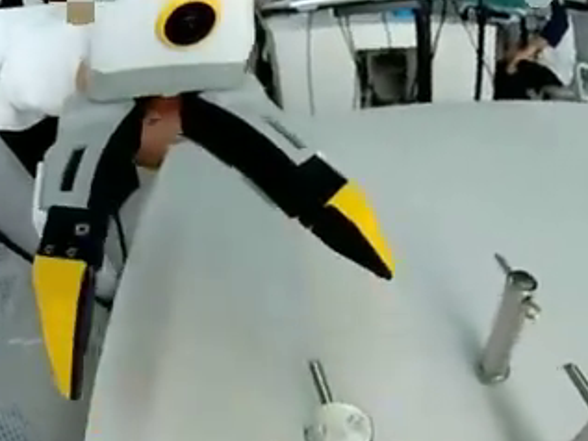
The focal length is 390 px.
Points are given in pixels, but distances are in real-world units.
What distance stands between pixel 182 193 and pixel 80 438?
247 millimetres

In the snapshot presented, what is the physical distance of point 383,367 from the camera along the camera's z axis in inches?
7.24

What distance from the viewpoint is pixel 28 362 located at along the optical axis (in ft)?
0.64

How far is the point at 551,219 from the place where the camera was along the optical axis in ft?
0.89

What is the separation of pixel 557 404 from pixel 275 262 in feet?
0.65

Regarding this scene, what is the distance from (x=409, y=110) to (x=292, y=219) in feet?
0.98

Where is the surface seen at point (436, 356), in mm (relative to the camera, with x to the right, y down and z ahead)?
(74, 69, 184)

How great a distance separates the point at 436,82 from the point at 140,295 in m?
2.07

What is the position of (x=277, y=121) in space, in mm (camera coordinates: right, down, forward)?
(-9, -51, 197)

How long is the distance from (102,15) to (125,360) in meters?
0.18

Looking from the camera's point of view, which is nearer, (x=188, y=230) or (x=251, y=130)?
(x=251, y=130)

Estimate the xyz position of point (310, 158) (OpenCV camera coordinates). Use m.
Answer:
(0.008, -0.031, 0.191)

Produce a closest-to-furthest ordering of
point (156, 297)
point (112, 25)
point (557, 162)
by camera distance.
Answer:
point (112, 25)
point (156, 297)
point (557, 162)

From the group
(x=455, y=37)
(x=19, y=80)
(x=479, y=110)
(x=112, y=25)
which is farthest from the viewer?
(x=455, y=37)

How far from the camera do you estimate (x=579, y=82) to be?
1735 millimetres

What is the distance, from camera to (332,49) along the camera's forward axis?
6.055 feet

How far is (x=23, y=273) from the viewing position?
21.8 centimetres

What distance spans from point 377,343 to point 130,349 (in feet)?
0.48

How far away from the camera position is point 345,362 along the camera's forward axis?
0.624ft

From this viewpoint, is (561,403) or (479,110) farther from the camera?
(479,110)

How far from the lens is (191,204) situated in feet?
1.17

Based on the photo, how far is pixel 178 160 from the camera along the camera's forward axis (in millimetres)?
461

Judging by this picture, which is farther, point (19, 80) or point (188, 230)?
point (188, 230)
